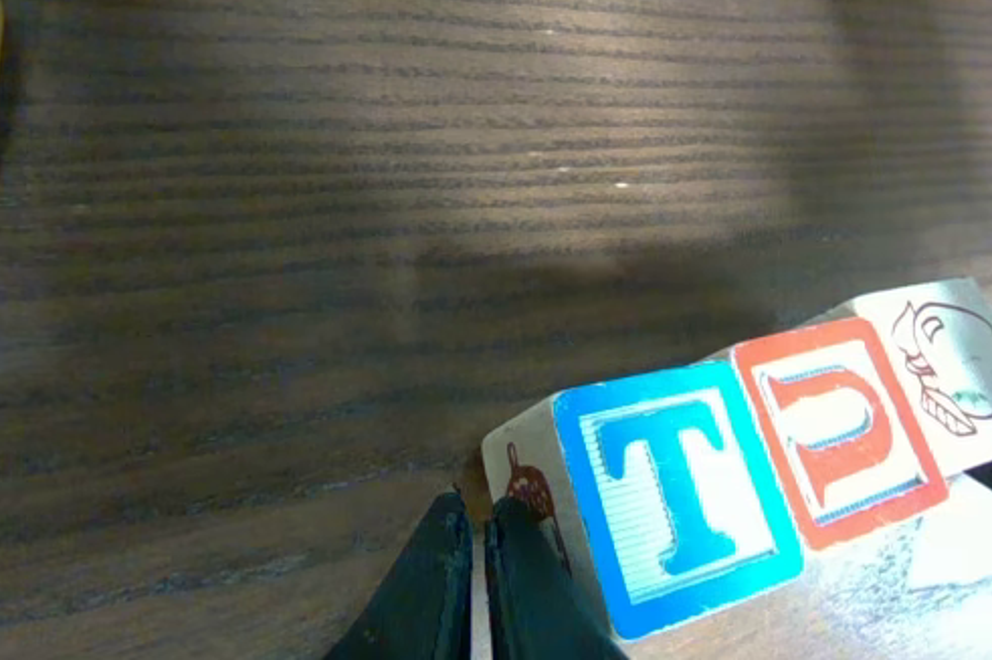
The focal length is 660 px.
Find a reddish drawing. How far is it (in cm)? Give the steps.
Pixel: (946, 338)
Opposite edges: (933, 304), (982, 419)
Apparent size = √((982 - 933)² + (419 - 304)²) = 125 px
Real size ≈ 2.0 cm
Distance = focal length · real size / apparent size = 660 · 2.0 / 125 = 10.6 cm
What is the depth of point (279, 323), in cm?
9.9
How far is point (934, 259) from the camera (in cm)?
17.3
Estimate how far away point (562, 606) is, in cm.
6.2
